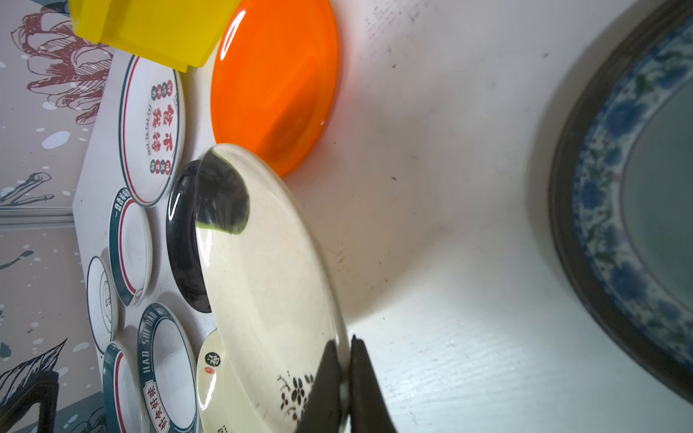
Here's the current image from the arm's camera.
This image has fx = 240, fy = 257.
**Question:** Tell me the distance between the camera and pixel (571, 54). In centimetres, please. Roughly is fine.
**Answer:** 11 cm.

**Question:** Tell me the distance between the camera and pixel (321, 412). In centimetres, please. Roughly is fine.
**Answer:** 6 cm.

**Question:** Tell me the distance between the camera and pixel (403, 345). In centimetres, please. Roughly is fine.
**Answer:** 15 cm.

**Question:** Tell me the distance between the camera and pixel (499, 109). In centimetres, please. Roughly is fine.
**Answer:** 12 cm.

**Question:** Tell me the distance between the camera and pixel (449, 75). In centimetres, please. Roughly is fine.
**Answer:** 13 cm.

**Question:** Tell me the distance between the camera and pixel (592, 416). In centimetres, please. Roughly is fine.
**Answer:** 11 cm.

